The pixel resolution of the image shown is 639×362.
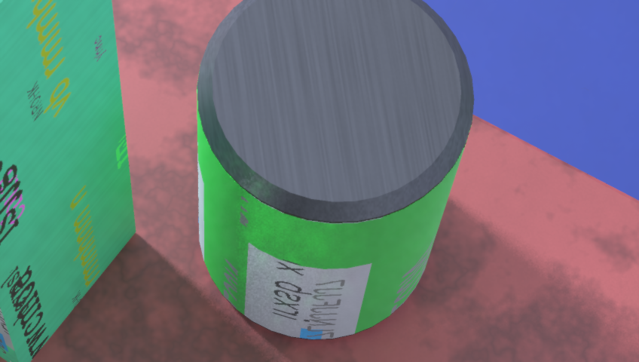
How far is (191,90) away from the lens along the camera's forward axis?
1.965 feet

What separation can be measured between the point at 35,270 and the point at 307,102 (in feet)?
0.31

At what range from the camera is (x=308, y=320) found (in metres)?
0.55

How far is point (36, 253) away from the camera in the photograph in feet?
1.64

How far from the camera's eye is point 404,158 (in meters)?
0.47

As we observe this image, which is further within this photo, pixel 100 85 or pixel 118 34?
pixel 118 34

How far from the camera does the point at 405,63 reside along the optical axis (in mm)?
484

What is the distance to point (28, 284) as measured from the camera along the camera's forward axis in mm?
511

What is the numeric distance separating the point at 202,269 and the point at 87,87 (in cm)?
13.2

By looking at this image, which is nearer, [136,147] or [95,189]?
[95,189]

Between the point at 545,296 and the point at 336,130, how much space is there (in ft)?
0.43

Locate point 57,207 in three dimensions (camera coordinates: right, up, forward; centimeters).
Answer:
(-7.1, -0.7, 49.2)

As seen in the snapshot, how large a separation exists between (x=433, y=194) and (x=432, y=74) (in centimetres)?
3.2

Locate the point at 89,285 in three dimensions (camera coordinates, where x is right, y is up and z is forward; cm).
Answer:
(-7.2, -3.3, 56.7)

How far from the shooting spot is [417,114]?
0.48 m

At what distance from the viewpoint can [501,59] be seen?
1498mm

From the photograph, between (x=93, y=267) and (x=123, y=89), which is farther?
(x=123, y=89)

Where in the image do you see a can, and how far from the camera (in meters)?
(327, 157), 0.473 meters
